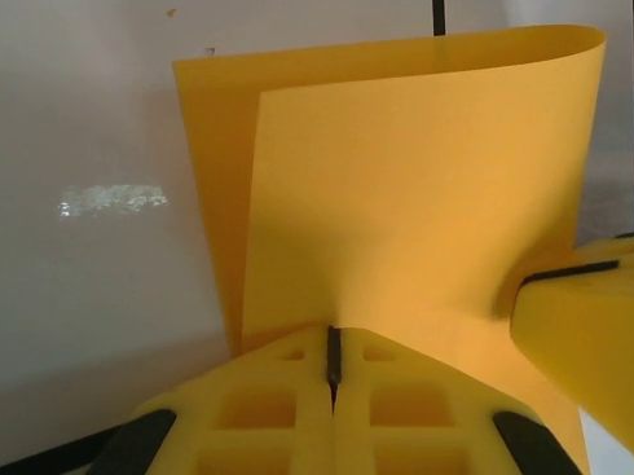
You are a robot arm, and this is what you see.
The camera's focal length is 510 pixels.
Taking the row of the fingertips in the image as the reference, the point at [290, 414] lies below it.
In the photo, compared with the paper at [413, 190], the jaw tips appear lower.
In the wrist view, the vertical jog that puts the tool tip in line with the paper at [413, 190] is 3cm up.
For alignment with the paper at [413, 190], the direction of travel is right.
